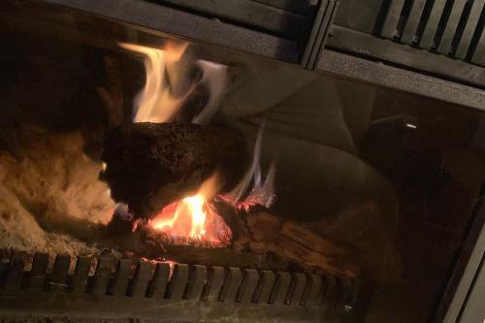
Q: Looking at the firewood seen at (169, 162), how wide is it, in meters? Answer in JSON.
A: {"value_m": 0.11}
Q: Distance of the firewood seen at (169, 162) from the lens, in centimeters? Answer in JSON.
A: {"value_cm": 108}
